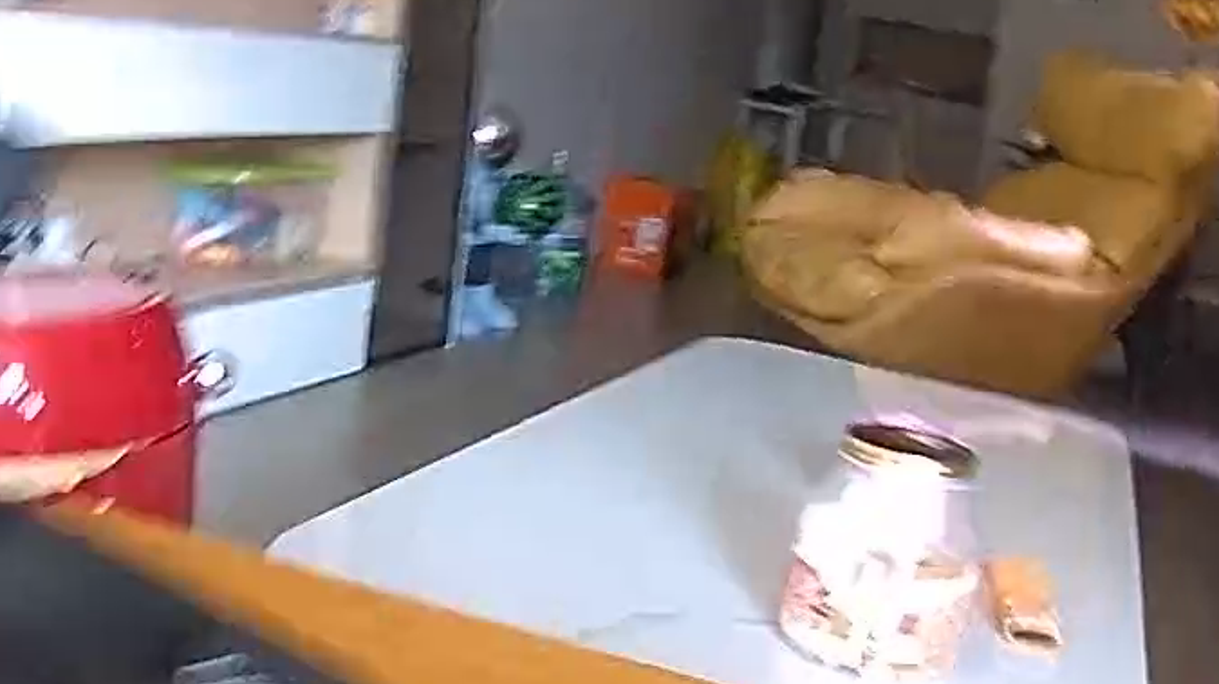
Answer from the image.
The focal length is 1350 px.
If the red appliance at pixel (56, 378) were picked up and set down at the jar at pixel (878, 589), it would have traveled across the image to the right.
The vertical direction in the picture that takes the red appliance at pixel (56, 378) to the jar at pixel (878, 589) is down.
